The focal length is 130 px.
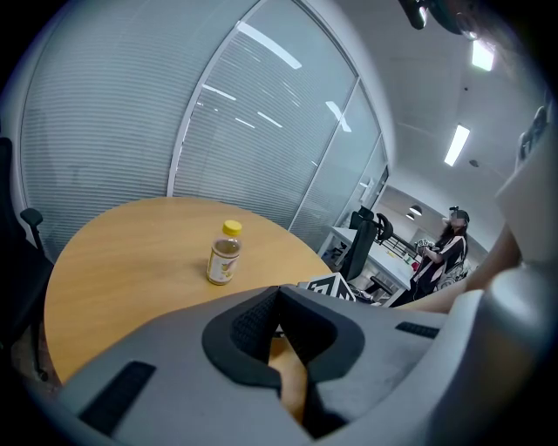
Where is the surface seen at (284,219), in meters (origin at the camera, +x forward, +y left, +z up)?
(1.319, -0.061, 0.035)

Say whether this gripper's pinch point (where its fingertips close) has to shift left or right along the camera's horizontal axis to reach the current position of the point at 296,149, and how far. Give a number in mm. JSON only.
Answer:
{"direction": "right", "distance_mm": 128}

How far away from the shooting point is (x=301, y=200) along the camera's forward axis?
130.9cm

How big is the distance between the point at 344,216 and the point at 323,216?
737mm

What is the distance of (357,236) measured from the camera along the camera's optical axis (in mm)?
690

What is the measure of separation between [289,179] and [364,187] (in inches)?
72.64

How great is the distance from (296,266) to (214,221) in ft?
1.385

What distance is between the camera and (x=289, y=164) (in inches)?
38.99

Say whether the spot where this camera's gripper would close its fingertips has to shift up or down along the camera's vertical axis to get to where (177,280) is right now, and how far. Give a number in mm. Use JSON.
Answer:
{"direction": "down", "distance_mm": 88}

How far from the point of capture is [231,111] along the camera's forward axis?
57.5 cm

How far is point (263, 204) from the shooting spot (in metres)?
1.068

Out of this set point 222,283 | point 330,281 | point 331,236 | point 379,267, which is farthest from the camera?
point 331,236

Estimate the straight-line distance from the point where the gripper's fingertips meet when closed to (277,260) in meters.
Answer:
0.417

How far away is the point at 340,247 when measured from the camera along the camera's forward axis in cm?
253.2

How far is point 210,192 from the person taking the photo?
0.771 meters

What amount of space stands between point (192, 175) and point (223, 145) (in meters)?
0.252

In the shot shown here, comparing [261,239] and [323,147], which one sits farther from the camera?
[323,147]

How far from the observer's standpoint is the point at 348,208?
2.116 meters

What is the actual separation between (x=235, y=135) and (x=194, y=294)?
0.802 metres

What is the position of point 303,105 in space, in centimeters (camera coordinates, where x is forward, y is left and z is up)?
(76.4, -18.4, 86.1)

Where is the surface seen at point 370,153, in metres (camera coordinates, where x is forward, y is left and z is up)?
(1.656, -1.430, 1.083)

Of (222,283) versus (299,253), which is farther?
(299,253)

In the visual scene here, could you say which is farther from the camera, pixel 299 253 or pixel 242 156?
pixel 242 156

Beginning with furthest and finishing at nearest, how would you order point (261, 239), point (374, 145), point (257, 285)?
1. point (374, 145)
2. point (261, 239)
3. point (257, 285)

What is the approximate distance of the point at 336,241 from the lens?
8.248 ft

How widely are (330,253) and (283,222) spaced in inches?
65.57

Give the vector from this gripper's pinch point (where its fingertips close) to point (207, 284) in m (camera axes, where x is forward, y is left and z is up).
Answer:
(0.187, 0.192, -0.104)
